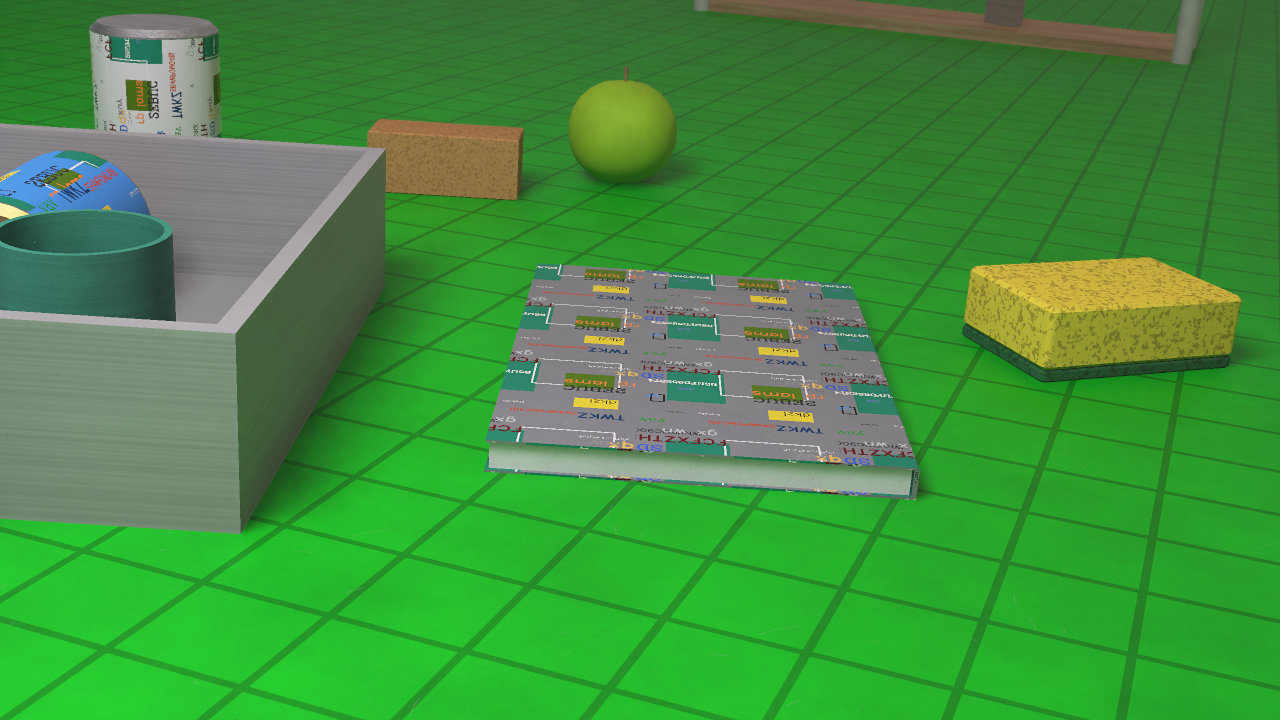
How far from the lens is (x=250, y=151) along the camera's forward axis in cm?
80.3

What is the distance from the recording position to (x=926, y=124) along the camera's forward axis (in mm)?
1380

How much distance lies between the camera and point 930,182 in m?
1.160

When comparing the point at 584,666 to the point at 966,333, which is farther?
the point at 966,333

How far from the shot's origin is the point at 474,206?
1009 millimetres

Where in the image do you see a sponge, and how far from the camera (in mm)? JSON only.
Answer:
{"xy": [1100, 318], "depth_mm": 754}

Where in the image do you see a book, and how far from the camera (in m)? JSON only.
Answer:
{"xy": [699, 385], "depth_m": 0.684}

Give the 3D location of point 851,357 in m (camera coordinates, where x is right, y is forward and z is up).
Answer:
(0.099, 0.732, 0.001)

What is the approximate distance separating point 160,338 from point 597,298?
30.1 centimetres

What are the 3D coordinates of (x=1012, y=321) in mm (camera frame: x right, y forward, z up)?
(185, 774, 19)

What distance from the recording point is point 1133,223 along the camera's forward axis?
1078mm

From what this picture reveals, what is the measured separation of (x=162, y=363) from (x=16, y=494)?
7.5cm

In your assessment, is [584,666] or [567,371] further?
[567,371]

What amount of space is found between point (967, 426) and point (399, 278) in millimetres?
326

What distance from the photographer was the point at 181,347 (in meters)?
0.529

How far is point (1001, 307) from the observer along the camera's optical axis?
2.566ft

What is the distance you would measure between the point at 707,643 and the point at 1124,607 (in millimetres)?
152

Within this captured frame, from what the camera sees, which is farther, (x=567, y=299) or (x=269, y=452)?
(x=567, y=299)

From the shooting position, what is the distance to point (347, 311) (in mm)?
731
